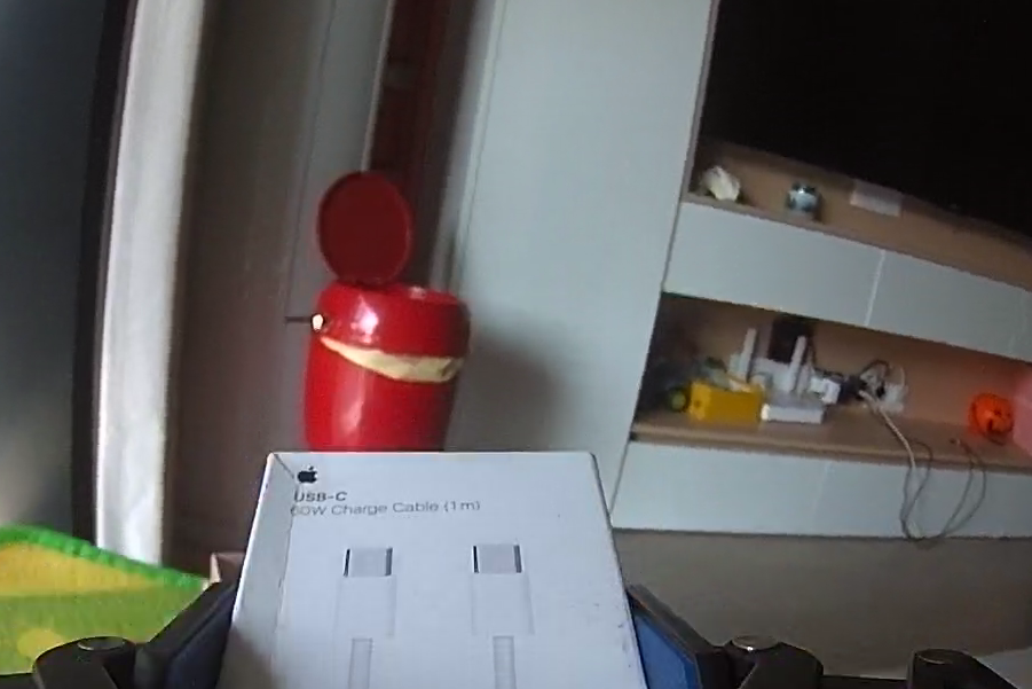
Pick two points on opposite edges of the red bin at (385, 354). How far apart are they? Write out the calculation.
Real size: about 23.1 cm
Edge pixels: (315, 308), (467, 321)
Size in pixels = sqrt((467 - 315)^2 + (321 - 308)^2) = 153 px
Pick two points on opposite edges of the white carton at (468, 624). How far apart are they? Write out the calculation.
Real size: about 6.2 cm
Edge pixels: (233, 624), (631, 624)
Size in pixels = 631 - 233 = 398 px
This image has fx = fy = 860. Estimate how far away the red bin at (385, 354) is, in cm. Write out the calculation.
Distance from the camera = focal length * real size / size in pixels = 860 * 23.1 / 153 = 129.8 cm
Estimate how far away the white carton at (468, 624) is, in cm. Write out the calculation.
Distance from the camera = focal length * real size / size in pixels = 860 * 6.2 / 398 = 13.4 cm
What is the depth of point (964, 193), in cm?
187.8
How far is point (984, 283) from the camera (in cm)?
188.0
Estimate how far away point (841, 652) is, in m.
1.53
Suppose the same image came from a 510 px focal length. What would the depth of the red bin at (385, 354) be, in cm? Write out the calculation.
Distance from the camera = focal length * real size / size in pixels = 510 * 23.1 / 153 = 77.0 cm
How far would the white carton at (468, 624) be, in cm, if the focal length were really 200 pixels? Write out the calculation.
Distance from the camera = focal length * real size / size in pixels = 200 * 6.2 / 398 = 3.1 cm
